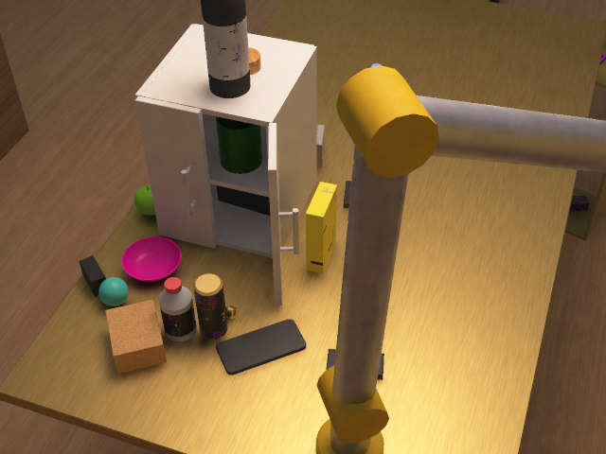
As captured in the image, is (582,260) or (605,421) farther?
(582,260)

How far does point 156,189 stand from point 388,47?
2.928 ft

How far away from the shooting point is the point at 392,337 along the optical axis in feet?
5.29

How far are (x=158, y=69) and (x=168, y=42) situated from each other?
2.43m

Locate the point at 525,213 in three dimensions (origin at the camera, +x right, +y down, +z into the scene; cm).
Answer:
(47.9, -3.0, 184.6)

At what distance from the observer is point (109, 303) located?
164.1 centimetres

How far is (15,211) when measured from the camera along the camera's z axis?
3167 millimetres

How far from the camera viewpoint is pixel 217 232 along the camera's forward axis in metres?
1.80

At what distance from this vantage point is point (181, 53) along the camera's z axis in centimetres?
166.4

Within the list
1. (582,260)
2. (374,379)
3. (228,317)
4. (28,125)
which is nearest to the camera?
(374,379)

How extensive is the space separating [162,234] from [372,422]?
2.293ft

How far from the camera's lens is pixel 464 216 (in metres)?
1.84

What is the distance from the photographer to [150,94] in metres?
1.57

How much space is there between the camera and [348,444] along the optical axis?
1.36 m

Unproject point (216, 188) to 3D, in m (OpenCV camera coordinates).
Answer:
(-0.192, -0.085, 1.894)

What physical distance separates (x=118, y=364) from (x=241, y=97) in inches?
20.91

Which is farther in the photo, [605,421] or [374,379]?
[605,421]
